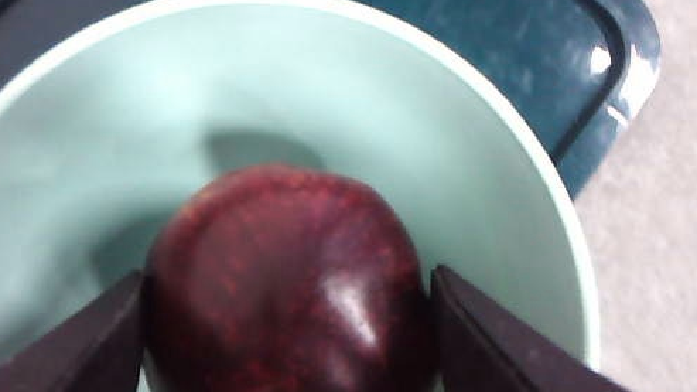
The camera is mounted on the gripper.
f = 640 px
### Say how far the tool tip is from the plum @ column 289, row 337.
Roughly 2.2 cm.

